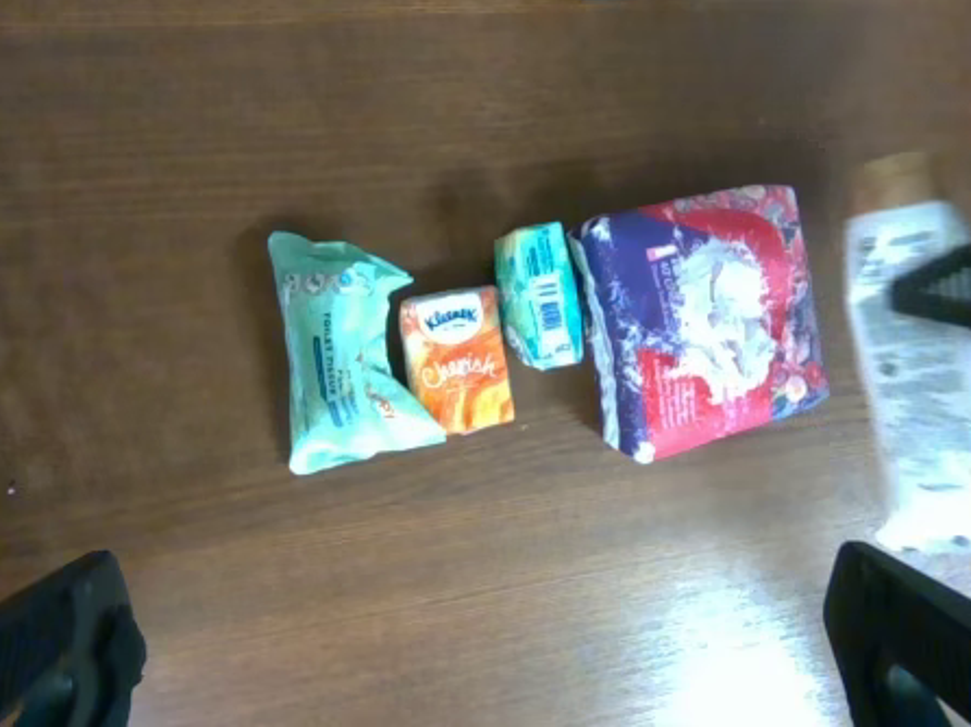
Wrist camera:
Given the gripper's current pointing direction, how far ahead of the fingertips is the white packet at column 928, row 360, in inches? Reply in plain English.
In the pointing direction, the distance still to close between the jaws and the white packet at column 928, row 360 is 9.8 in.

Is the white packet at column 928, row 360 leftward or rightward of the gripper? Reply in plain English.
To center on the white packet at column 928, row 360, the arm must translate right.

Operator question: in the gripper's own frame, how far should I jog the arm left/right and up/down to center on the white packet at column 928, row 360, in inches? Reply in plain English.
The sideways and vertical offset from the gripper's axis to the white packet at column 928, row 360 is 9.0 in to the right and 3.8 in down.

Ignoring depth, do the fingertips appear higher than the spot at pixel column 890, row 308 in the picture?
No.

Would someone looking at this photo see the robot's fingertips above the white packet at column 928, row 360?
No.

